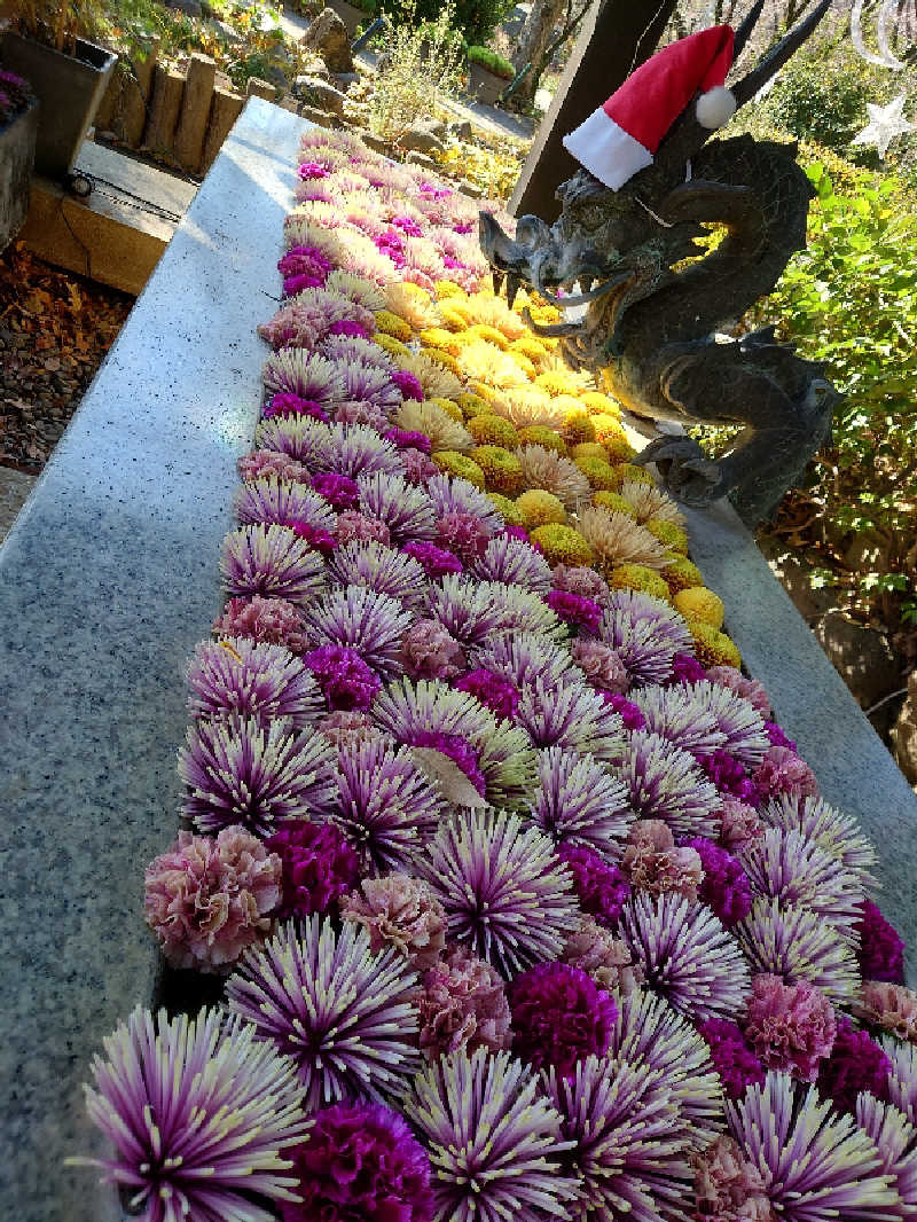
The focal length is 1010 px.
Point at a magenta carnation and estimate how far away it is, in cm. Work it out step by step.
Position in the image: (559, 1017)
Endpoints: (527, 972), (587, 1056)
Apparent size = √((587 - 527)² + (1056 - 972)²) = 103 px
Real size ≈ 4.8 cm
Distance = focal length × real size / apparent size = 1010 × 4.8 / 103 = 47.1 cm
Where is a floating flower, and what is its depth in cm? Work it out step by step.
Position in the image: (331, 1008)
Endpoints: (260, 947), (407, 1079)
Apparent size = √((407 - 260)² + (1079 - 947)²) = 198 px
Real size ≈ 8.3 cm
Distance = focal length × real size / apparent size = 1010 × 8.3 / 198 = 42.3 cm
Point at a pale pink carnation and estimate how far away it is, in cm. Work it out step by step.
Position in the image: (212, 897)
Endpoints: (165, 957), (257, 838)
Apparent size = √((257 - 165)² + (957 - 838)²) = 150 px
Real size ≈ 6.7 cm
Distance = focal length × real size / apparent size = 1010 × 6.7 / 150 = 45.1 cm
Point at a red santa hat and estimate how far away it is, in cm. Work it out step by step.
Position in the image: (656, 106)
Endpoints: (582, 165), (734, 36)
Apparent size = √((734 - 582)² + (165 - 36)²) = 199 px
Real size ≈ 19.1 cm
Distance = focal length × real size / apparent size = 1010 × 19.1 / 199 = 96.9 cm
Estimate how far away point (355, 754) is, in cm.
54.8
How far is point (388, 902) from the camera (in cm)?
46.9
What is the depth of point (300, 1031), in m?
0.415
